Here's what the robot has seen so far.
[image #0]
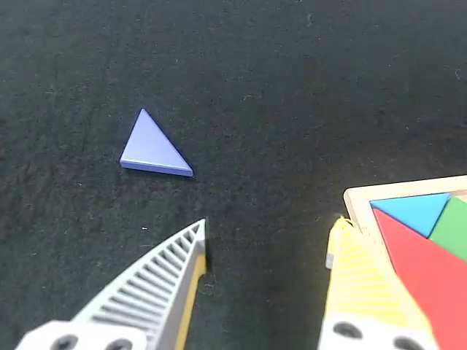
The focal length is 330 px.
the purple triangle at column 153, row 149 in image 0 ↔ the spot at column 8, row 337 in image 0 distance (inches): 5
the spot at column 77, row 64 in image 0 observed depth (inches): 11
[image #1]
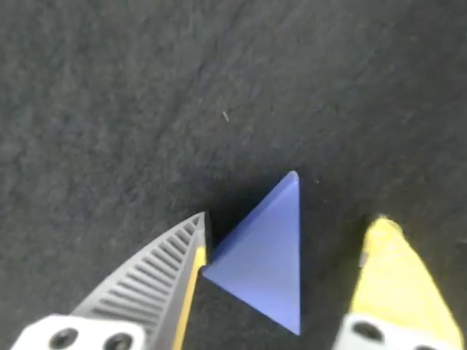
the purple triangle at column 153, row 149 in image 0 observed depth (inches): 8
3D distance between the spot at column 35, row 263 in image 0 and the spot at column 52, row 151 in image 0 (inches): 3
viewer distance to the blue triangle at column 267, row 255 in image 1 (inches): 4
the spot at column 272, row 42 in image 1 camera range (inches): 4
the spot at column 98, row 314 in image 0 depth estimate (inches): 3
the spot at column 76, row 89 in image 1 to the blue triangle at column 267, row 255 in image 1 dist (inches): 3
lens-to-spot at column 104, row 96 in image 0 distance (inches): 10
